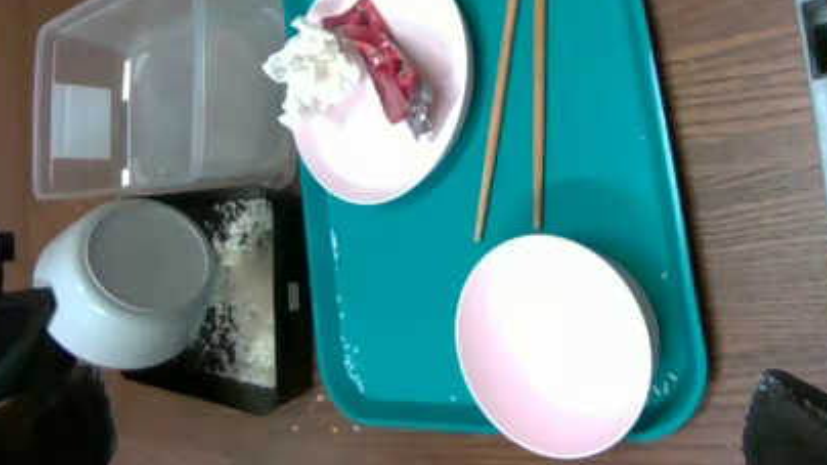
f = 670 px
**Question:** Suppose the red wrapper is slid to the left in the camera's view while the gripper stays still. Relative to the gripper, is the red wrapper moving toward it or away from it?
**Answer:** Away from it

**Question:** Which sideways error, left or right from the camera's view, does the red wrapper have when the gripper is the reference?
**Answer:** Left

